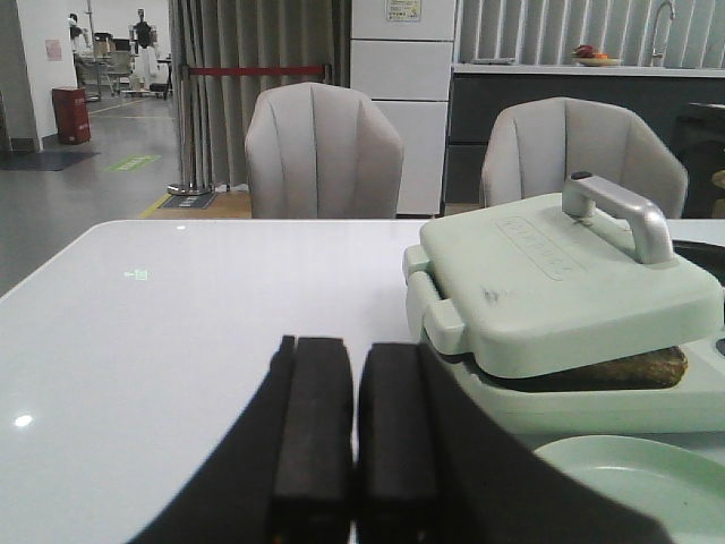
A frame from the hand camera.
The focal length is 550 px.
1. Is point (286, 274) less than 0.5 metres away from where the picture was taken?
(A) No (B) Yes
A
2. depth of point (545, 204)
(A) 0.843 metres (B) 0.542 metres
B
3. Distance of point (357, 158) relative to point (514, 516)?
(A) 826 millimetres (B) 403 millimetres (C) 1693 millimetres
C
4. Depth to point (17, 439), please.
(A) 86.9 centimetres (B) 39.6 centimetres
B
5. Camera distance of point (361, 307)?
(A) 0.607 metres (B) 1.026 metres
A
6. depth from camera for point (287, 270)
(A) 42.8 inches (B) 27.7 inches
B
